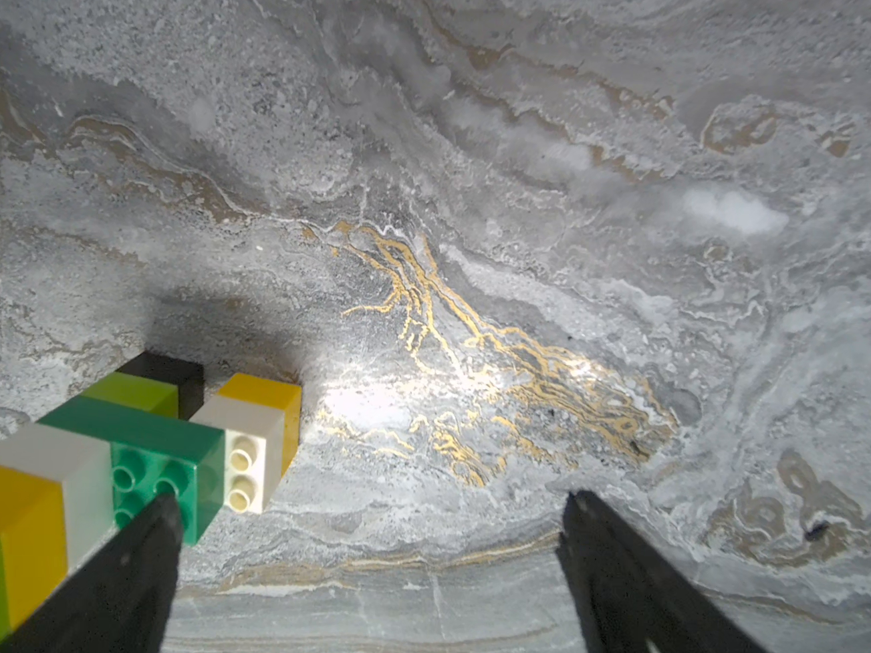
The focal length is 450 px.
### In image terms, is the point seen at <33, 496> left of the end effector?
Yep.

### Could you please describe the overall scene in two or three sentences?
A glossy, marbled surface fills most of the view, with a bright reflection near the middle. Several toy building blocks are joined together at the lower left. Two dark gripper fingers reach in from the bottom edge.

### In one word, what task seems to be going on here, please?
Stacking

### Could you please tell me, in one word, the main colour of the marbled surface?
Grey

